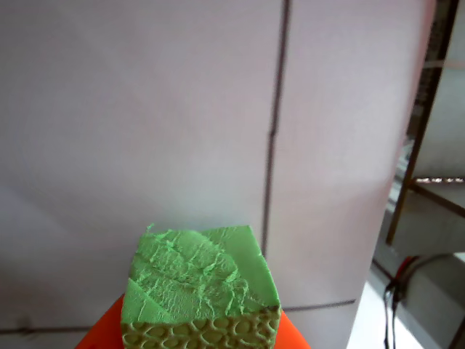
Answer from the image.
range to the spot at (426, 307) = 17.3 cm
